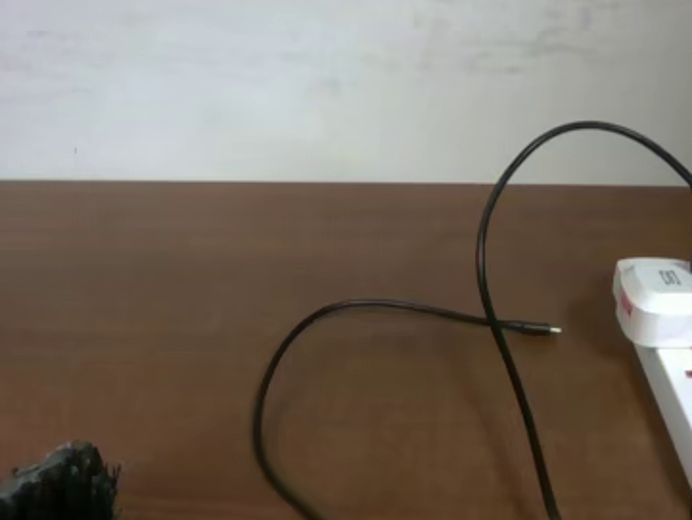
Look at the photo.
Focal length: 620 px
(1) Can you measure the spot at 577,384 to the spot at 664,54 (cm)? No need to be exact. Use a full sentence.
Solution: The vector from the spot at 577,384 to the spot at 664,54 has a length of 34 cm.
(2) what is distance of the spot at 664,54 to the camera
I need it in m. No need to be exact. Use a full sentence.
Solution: Seen from the camera, the spot at 664,54 lies at a depth of 0.53 m.
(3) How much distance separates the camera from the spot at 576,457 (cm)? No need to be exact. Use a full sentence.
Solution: The distance between the lens and the spot at 576,457 is 31 cm.
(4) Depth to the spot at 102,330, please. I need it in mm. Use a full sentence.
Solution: Along the camera's viewing axis, the spot at 102,330 is 436 mm out.
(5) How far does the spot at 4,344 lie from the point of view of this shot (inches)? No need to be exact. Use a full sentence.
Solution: From the viewpoint of this photo, the spot at 4,344 is 17 in away.
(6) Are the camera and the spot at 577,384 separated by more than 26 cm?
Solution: yes
